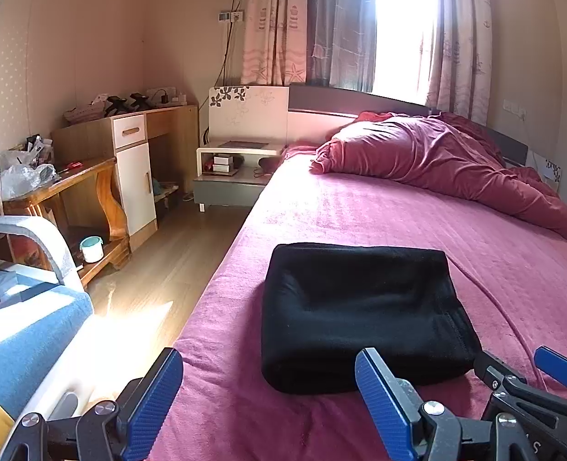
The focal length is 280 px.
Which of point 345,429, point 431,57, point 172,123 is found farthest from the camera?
point 172,123

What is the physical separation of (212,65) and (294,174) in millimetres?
1400

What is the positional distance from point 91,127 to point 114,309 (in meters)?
0.897

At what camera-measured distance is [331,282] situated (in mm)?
372

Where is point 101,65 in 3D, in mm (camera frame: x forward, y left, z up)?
(1396, 1199, 1204)

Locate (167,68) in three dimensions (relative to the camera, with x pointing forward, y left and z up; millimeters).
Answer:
(1865, 893, 1345)

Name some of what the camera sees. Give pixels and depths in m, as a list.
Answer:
- pink bed sheet (275, 457): 0.207 m
- black pants (362, 315): 0.319 m
- wooden table (111, 201): 1.151 m

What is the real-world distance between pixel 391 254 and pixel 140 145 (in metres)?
1.415

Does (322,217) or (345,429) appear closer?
(345,429)

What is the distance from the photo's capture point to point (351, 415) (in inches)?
9.86

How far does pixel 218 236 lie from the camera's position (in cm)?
160.8

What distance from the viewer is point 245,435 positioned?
22.6 centimetres

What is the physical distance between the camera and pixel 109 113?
150.8 centimetres

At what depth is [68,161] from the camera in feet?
3.861

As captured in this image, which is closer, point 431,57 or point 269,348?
point 269,348

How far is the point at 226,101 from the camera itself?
1.806 meters

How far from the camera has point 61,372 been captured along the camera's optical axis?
44.4 cm

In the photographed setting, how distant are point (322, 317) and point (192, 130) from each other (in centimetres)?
208.8
